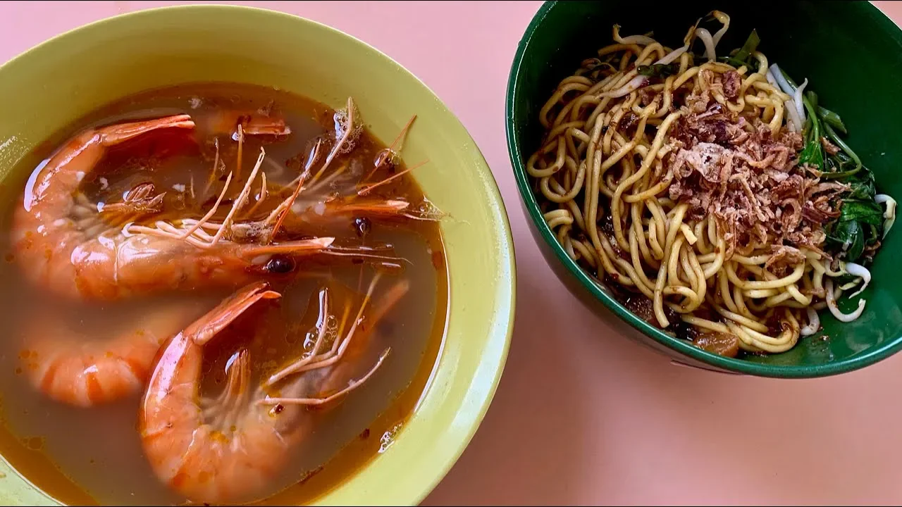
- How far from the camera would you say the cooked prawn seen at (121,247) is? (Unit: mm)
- About 303 millimeters.
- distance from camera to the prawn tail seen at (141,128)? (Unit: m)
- About 0.302 meters.
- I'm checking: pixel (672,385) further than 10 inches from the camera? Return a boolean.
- True
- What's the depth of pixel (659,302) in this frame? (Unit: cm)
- About 30.6 centimeters.
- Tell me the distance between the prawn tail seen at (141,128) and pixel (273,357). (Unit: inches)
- About 3.5 inches.
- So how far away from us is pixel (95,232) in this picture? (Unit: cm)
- About 30.7 centimeters.
